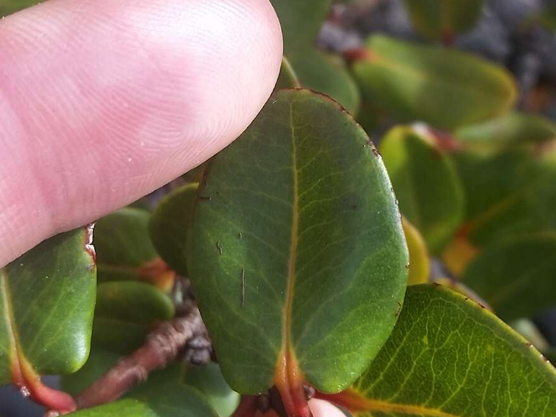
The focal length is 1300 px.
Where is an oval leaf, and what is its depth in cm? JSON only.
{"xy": [296, 248], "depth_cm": 11.1}
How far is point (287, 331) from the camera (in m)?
0.111
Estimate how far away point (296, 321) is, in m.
0.111
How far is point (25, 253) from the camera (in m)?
0.115
